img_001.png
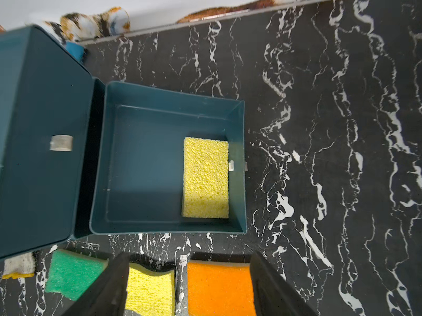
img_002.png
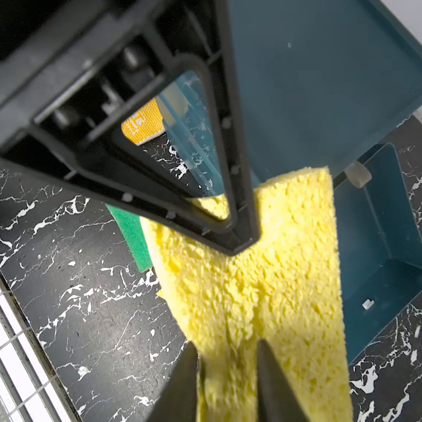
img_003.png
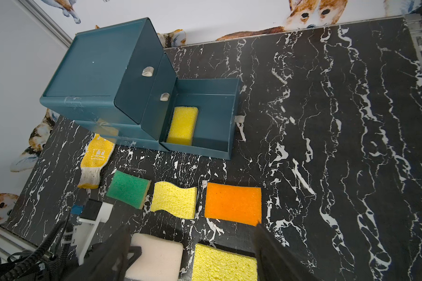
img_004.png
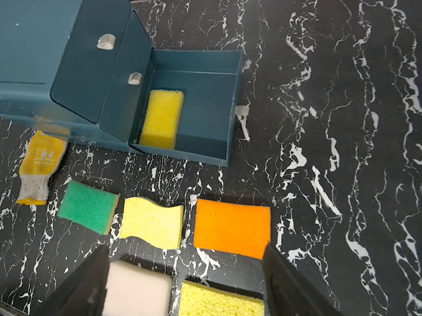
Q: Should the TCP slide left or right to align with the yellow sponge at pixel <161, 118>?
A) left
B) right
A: A)
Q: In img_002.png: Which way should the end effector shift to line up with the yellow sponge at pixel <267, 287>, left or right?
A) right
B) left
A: A)
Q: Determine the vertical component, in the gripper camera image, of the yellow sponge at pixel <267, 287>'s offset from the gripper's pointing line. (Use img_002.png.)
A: 1.8 cm up
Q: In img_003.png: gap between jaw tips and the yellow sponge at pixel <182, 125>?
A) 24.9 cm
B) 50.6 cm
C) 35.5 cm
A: C)
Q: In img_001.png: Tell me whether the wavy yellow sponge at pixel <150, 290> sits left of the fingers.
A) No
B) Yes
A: B)
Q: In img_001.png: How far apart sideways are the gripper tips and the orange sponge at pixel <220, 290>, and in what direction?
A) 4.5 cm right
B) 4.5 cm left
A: A)
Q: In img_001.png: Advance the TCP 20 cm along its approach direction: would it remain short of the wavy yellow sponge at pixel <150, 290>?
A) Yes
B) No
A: B)
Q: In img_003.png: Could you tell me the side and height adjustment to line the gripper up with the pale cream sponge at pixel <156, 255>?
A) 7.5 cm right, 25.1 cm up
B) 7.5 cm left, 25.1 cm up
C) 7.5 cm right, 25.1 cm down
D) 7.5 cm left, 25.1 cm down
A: D)
